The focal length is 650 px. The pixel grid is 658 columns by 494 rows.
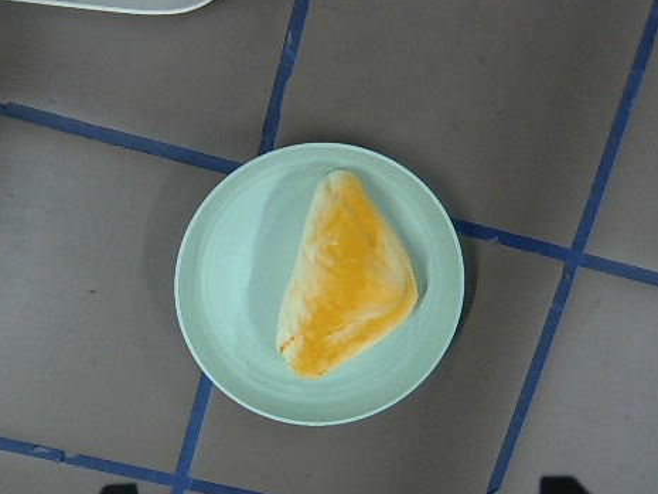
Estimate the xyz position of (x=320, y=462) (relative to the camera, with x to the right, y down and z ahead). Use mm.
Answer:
(-7, 163, 495)

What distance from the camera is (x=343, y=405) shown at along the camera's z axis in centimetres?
47.4

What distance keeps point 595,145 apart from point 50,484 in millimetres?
468

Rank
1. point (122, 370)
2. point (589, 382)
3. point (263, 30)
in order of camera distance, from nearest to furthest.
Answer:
point (263, 30) → point (122, 370) → point (589, 382)

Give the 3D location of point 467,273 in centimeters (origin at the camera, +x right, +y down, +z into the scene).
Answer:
(10.0, 2.0, 48.1)

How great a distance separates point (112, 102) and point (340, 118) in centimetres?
15.4

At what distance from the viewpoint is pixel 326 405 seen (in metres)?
0.47

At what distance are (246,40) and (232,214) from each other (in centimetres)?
11.7

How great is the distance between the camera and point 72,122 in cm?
43.2

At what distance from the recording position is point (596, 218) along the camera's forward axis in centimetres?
48.4

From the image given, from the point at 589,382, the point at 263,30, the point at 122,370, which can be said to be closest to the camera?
the point at 263,30

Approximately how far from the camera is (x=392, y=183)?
1.469 ft

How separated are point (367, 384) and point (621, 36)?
301 millimetres

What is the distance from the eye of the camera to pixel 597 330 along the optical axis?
50.0 centimetres

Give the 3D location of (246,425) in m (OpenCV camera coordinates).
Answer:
(-0.061, 0.133, 0.483)

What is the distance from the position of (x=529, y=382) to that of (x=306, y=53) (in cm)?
29.3

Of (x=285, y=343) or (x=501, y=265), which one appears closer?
(x=285, y=343)

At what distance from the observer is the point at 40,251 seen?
44.5cm

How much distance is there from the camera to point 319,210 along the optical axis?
1.426ft

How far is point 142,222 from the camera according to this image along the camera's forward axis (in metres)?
0.45

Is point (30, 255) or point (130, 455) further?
point (130, 455)

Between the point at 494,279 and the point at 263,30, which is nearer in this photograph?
the point at 263,30

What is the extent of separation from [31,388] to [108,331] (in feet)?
0.23
